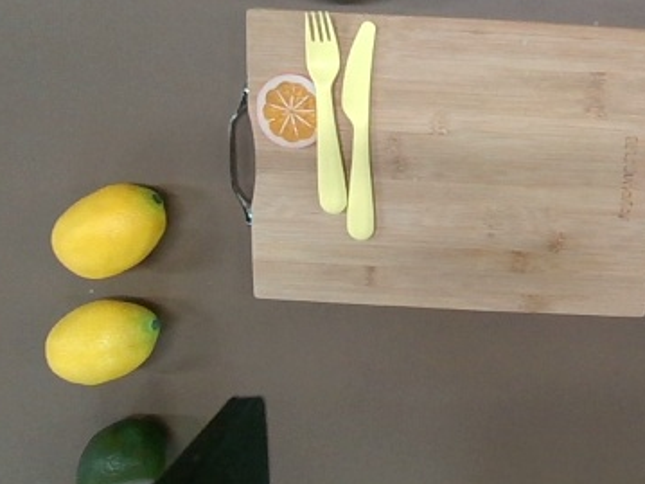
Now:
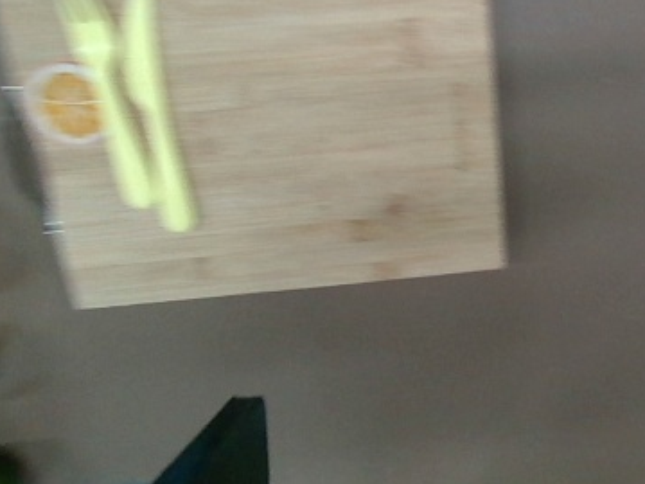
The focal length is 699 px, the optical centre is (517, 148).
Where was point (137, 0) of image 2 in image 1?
[366, 27]
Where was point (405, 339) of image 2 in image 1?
[539, 374]
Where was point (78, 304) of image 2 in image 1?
[255, 293]
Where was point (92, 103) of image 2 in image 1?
[308, 112]
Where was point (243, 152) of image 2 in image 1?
[429, 173]
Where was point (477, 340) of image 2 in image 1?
[606, 386]
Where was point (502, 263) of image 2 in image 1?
[640, 312]
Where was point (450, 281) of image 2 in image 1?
[591, 324]
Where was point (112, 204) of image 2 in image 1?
[304, 205]
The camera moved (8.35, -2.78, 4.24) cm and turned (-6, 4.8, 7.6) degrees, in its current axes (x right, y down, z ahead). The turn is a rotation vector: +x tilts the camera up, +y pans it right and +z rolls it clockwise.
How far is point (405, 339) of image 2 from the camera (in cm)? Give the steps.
Match in image 1: (539, 374)
Lens distortion: small
Without the rotation = (539, 374) rotated by (6, -4.8, -7.6) degrees = (505, 295)
Parallax in x = 505 - 405 = 100 px
Pixels from centre = 505 - 517 = -12 px
Depth = (focal length * move right - pixels from centre * move ahead) / parallax = (699 * 8.35 - (-12) * 4.24) / 100 = (5836.65 - (-50.88)) / 100 = 5887.53 / 100 = 58.9 cm
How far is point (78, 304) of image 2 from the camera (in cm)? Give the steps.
Match in image 1: (255, 293)
Lens distortion: small
Without the rotation = (255, 293) rotated by (6, -4.8, -7.6) degrees = (209, 259)
Parallax in x = 209 - 78 = 131 px
Pixels from centre = 209 - 517 = -308 px
Depth = (focal length * move right - pixels from centre * move ahead) / parallax = (699 * 8.35 - (-308) * 4.24) / 131 = (5836.65 - (-1305.92)) / 131 = 7142.57 / 131 = 54.5 cm
